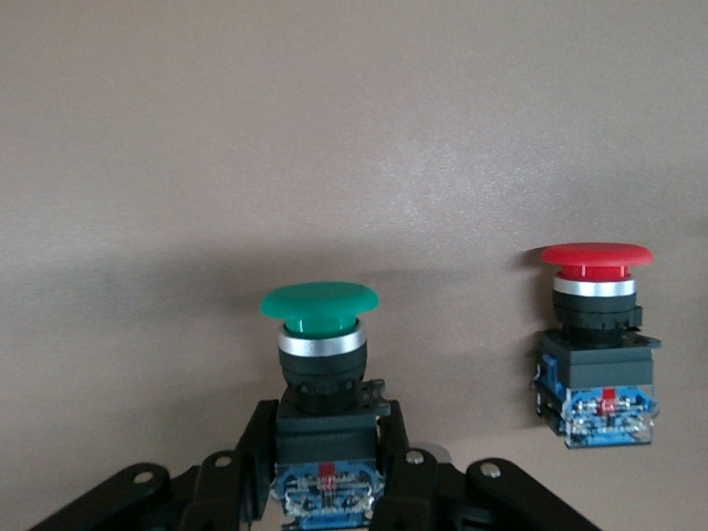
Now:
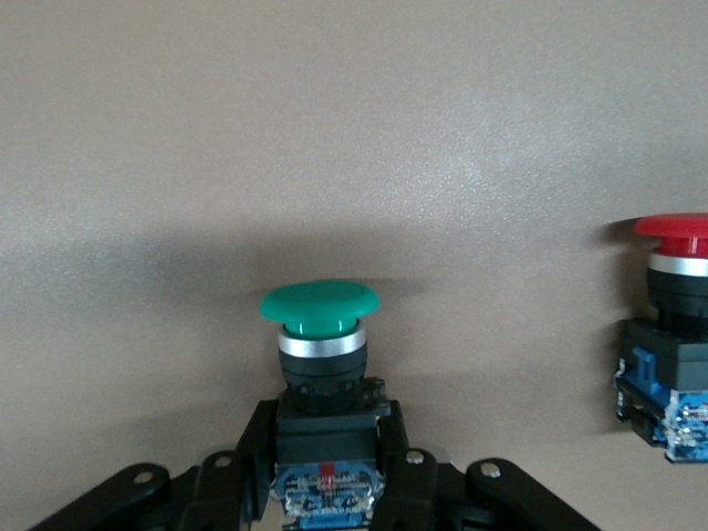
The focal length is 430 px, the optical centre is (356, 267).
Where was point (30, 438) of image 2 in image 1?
[33, 440]
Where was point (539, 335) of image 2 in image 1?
[469, 345]
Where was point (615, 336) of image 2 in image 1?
[533, 346]
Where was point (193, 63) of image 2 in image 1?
[175, 120]
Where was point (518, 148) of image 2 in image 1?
[447, 189]
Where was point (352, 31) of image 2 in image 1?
[308, 94]
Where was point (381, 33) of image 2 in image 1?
[332, 96]
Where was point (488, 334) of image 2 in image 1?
[426, 345]
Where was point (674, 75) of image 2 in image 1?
[572, 130]
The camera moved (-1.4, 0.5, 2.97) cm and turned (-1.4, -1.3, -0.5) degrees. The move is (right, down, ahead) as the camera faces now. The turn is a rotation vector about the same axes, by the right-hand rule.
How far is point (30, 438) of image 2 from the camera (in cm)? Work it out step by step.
Match in image 1: (33, 440)
Lens distortion: small
Without the rotation = (33, 440) rotated by (1.4, 1.3, 0.5) degrees = (49, 422)
Disparity in x = 49 - 30 = 19 px
Pixels from centre = 49 - 356 = -307 px
Depth = (focal length × move right - pixels from centre × move ahead) / disparity = (430 × (-1.4) - (-307) × 2.97) / 19 = (-602 - (-911.79)) / 19 = 309.79 / 19 = 16.3 cm
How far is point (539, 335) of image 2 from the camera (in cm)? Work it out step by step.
Match in image 1: (469, 345)
Lens distortion: small
Without the rotation = (469, 345) rotated by (1.4, 1.3, 0.5) degrees = (478, 336)
Disparity in x = 478 - 539 = -61 px
Pixels from centre = 478 - 356 = 122 px
Depth = (focal length × move right - pixels from centre × move ahead) / disparity = (430 × (-1.4) - 122 × 2.97) / (-61) = (-602 - 362.34) / (-61) = -964.34 / (-61) = 15.8 cm
